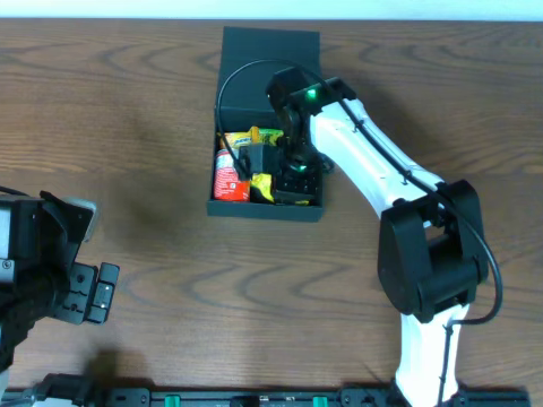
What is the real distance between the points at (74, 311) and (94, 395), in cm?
20.3
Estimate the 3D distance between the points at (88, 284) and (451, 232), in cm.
39.0
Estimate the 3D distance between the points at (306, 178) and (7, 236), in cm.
46.3
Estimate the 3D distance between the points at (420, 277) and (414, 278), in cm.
0.6
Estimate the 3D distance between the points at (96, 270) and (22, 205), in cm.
13.1
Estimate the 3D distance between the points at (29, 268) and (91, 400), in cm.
27.1
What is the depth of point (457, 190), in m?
0.503
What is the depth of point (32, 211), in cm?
45.8
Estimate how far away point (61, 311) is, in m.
0.557
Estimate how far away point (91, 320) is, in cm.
57.5
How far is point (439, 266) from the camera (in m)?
0.519
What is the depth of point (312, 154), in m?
0.719
